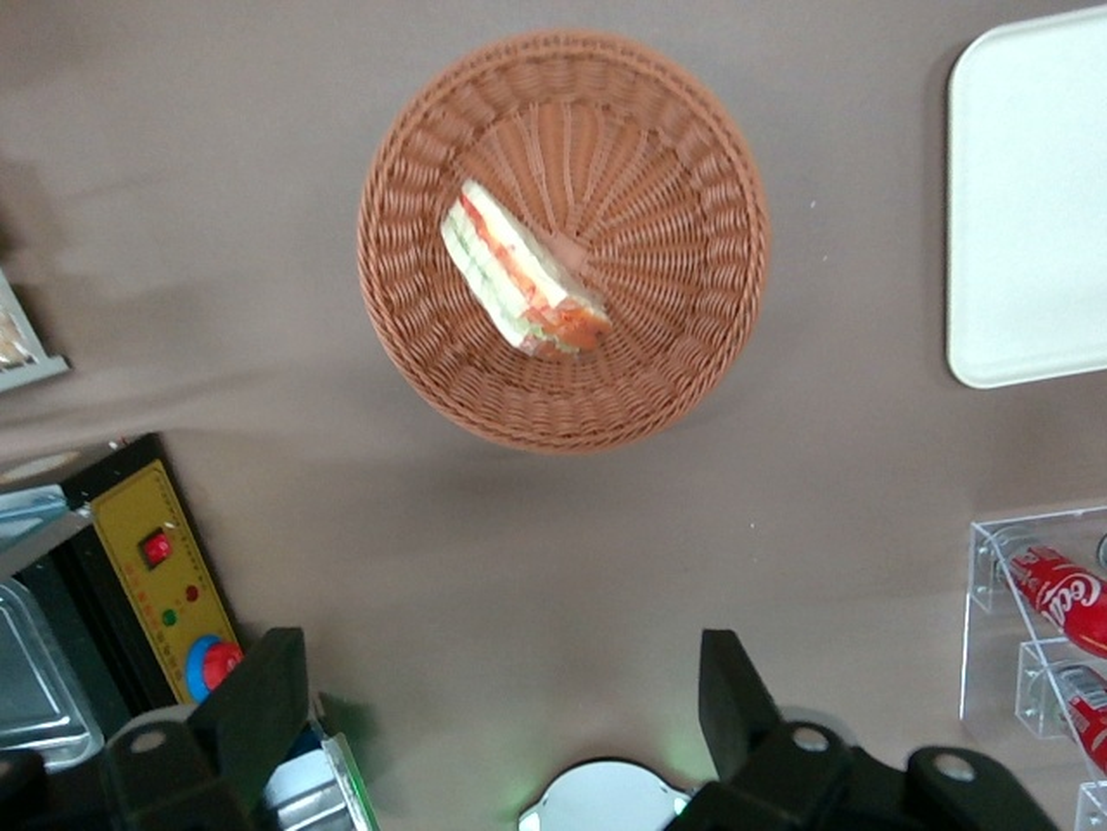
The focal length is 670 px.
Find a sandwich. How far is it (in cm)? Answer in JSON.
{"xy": [519, 279], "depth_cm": 43.0}
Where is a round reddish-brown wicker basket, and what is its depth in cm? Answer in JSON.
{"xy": [692, 191], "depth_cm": 50.1}
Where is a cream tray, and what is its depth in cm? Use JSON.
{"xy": [1038, 208], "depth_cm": 51.3}
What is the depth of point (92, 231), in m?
0.530
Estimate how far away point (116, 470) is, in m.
0.526
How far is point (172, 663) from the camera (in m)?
0.545
